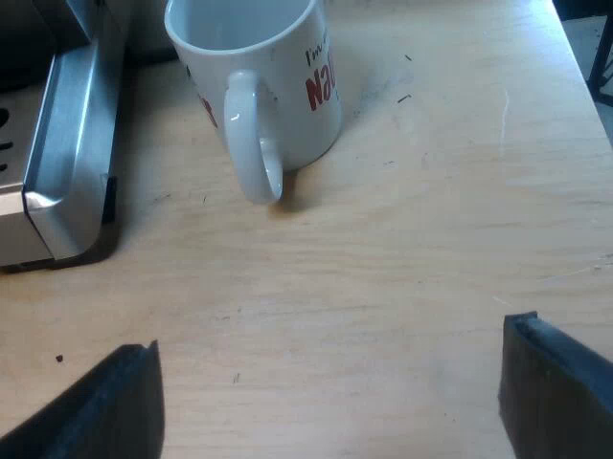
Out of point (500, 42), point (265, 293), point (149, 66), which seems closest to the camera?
point (265, 293)

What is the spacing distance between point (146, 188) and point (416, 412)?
8.47 inches

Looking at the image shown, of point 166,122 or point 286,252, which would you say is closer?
point 286,252

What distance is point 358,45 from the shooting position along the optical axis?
40.8cm

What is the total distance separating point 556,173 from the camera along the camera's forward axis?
325 mm

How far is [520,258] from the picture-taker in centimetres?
30.2

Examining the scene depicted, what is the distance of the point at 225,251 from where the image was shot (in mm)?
336

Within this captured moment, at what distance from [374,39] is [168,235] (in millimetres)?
197

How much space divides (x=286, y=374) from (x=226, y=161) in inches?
5.88

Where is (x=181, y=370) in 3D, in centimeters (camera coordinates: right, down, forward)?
(-6.9, 6.7, 30.2)

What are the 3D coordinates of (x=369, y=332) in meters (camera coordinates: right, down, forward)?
(0.027, 0.047, 0.295)

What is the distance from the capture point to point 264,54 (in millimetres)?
284

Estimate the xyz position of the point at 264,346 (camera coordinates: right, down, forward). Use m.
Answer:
(-0.026, 0.055, 0.301)

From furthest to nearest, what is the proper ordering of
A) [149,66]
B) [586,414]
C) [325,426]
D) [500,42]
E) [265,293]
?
[149,66], [500,42], [265,293], [325,426], [586,414]

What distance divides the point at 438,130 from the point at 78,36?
0.231m

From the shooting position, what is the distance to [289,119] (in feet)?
1.057

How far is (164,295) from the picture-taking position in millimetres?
327

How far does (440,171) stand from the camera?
33.9cm

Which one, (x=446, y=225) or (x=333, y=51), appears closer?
(x=446, y=225)

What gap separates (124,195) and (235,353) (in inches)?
5.39

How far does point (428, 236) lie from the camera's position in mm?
318

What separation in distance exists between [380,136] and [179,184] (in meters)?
0.129

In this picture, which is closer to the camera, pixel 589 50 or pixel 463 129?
pixel 463 129
